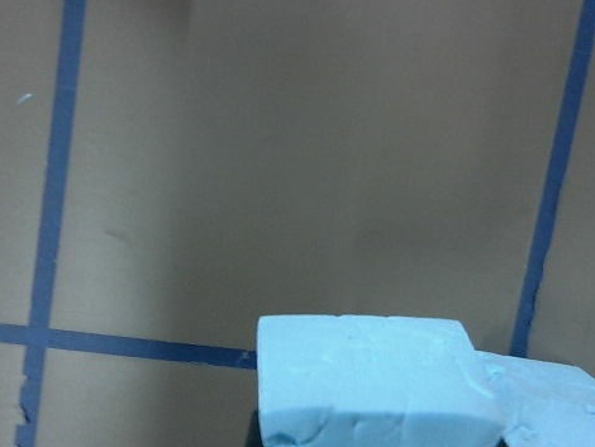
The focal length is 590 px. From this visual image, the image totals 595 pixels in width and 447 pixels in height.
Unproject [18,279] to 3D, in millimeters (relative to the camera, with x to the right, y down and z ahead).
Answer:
(-134, 27, 289)

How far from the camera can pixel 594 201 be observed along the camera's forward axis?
0.294 m

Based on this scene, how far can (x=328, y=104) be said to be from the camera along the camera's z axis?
0.284 meters

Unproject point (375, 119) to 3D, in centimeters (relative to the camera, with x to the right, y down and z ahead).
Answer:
(3.8, -5.1, 28.6)

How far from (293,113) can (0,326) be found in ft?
0.576

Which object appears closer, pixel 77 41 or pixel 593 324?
pixel 77 41

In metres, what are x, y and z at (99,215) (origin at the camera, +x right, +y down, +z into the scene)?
(-0.095, -0.004, 0.287)

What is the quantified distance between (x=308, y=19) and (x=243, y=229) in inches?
4.14

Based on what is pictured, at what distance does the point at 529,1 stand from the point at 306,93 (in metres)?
0.117

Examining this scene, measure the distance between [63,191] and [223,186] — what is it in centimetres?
7.5

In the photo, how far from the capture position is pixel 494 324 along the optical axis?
299mm

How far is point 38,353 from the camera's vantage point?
0.961 feet

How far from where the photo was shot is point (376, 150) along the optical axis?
11.32 inches

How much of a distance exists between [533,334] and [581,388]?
0.131ft

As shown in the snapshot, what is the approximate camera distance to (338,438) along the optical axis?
133 mm

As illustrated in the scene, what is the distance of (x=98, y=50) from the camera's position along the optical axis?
279 millimetres

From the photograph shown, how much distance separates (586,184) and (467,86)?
0.079 meters

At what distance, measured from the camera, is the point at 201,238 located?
0.290 meters

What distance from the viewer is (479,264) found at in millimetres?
295
